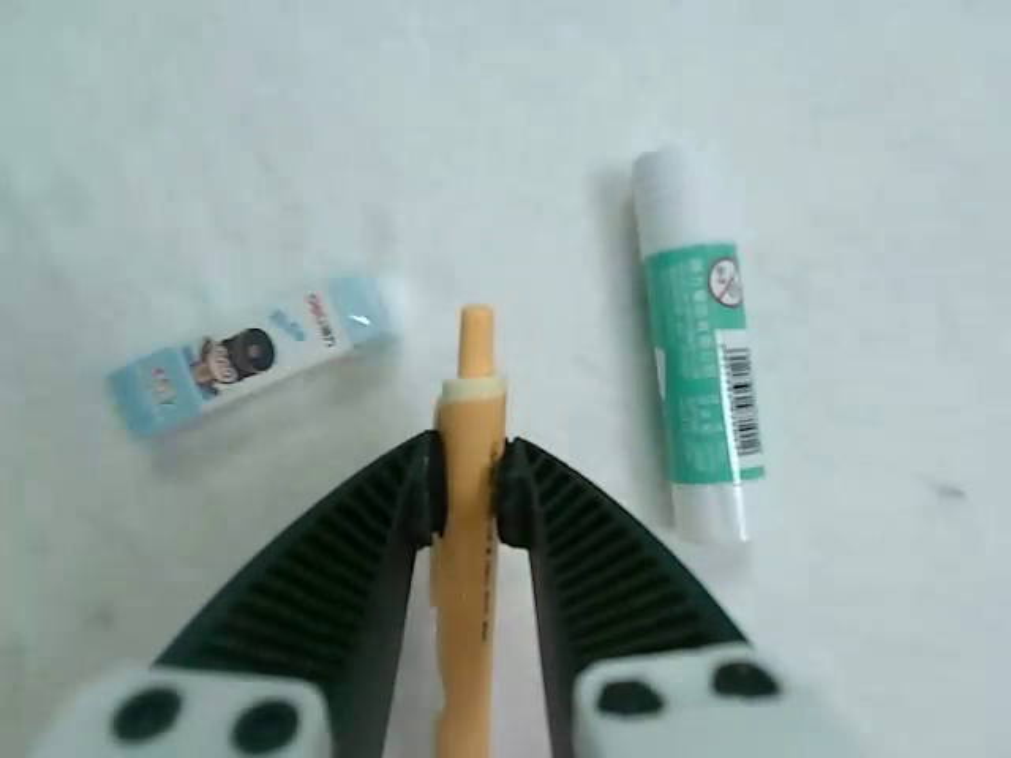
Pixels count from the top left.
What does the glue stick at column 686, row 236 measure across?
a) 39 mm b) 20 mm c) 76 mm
b)

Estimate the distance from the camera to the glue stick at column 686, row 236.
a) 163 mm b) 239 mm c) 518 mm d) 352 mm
a)

